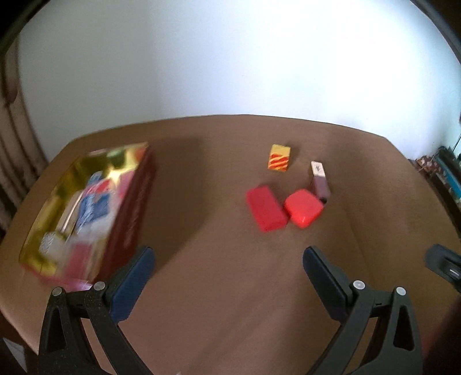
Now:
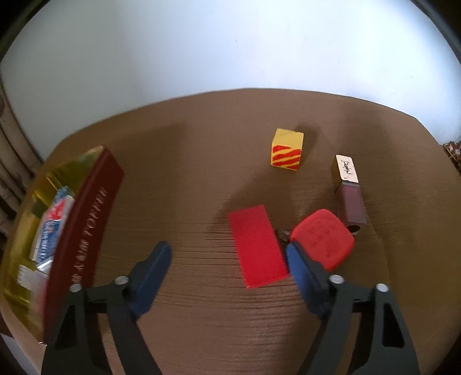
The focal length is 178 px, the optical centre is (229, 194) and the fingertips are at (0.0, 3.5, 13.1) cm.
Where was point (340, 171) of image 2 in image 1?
[313, 170]
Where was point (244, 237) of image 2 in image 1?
[255, 203]
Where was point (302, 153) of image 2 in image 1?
[289, 160]
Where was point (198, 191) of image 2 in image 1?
[218, 181]
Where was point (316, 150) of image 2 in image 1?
[299, 159]
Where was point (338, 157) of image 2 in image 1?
[312, 162]
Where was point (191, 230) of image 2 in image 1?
[217, 203]
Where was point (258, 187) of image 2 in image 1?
[260, 180]
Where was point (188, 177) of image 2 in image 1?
[209, 173]
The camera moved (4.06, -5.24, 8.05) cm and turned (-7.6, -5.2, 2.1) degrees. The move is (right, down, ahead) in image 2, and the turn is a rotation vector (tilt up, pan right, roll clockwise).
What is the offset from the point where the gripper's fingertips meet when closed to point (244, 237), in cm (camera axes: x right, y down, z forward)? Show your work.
Same point in image 1: (255, 203)
Lens distortion: small
Without the rotation = (255, 203) rotated by (7.6, 5.2, -2.1) degrees = (272, 178)
Shift in y = 178 − 237 = -59 px
Pixels from centre = 178 − 194 = -16 px
Depth = (focal length × move down − pixels from centre × move ahead) / shift = (178 × (-5.24) − (-16) × 8.05) / (-59) = (-932.72 − (-128.8)) / (-59) = -803.92 / (-59) = 13.6 cm
Right of the camera = (x − centre x) × depth / focal length = (244 − 229) × 13.6 / 178 = 1.1 cm
Down from the camera = (y − centre y) × depth / focal length = (237 − 194) × 13.6 / 178 = 3.3 cm
Offset = (right, down, depth) − fingertips = (1.1, 3.3, 13.6) − (0.0, 3.5, 13.1) = (1.1, -0.2, 0.5) cm
Between the fingers? maybe
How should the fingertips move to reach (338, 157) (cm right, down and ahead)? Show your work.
Same point in image 1: (312, 162)
Lens distortion: significant, but it mostly cancels in the depth
Without the rotation = (312, 162) rotated by (7.6, 5.2, -2.1) degrees = (334, 131)
Shift in y = 131 − 157 = -26 px
Pixels from centre = 131 − 194 = -63 px
Depth = (focal length × move down − pixels from centre × move ahead) / shift = (178 × (-5.24) − (-63) × 8.05) / (-26) = (-932.72 − (-507.15)) / (-26) = -425.57 / (-26) = 16.4 cm
Right of the camera ≈ 11.8 cm
Down from the camera ≈ -4.0 cm
Offset = (right, down, depth) − fingertips = (11.8, -4.0, 16.4) − (0.0, 3.5, 13.1) = (11.8, -7.5, 3.3) cm
Between the fingers? no
